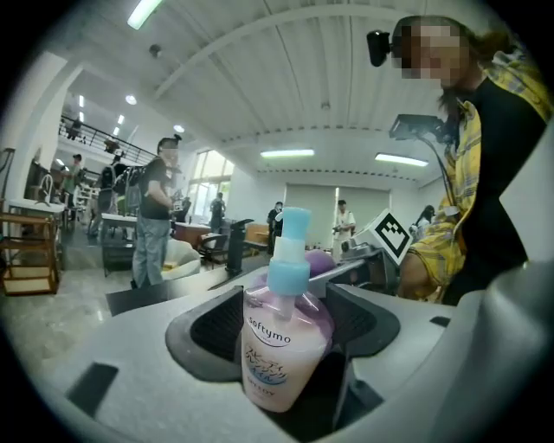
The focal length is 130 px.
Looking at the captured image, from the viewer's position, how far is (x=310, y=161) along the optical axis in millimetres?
3541

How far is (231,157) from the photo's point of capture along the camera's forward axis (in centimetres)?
340.1

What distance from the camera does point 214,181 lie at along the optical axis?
501.9 cm

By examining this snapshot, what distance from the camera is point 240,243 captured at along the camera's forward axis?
0.465 metres

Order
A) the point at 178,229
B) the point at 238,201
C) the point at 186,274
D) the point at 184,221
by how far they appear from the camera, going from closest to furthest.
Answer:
the point at 186,274, the point at 178,229, the point at 184,221, the point at 238,201

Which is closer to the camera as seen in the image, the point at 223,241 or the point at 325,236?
the point at 223,241

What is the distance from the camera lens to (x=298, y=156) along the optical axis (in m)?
3.360

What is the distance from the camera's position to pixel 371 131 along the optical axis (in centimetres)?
189.7

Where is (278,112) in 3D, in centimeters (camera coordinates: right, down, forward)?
(-7.3, -195.9, 191.5)

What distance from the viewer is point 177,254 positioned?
1532mm

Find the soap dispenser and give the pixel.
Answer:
[284,345]

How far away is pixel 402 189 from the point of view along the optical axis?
325.5 centimetres

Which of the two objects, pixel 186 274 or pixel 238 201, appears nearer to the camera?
pixel 186 274

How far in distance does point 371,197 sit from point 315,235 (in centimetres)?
221.1

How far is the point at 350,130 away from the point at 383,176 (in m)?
2.393

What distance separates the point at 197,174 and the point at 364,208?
702.0 centimetres

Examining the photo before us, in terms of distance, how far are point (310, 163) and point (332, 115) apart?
192.1cm

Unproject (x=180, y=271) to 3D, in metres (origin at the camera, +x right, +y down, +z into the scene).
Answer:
(-1.178, 0.566, 1.240)
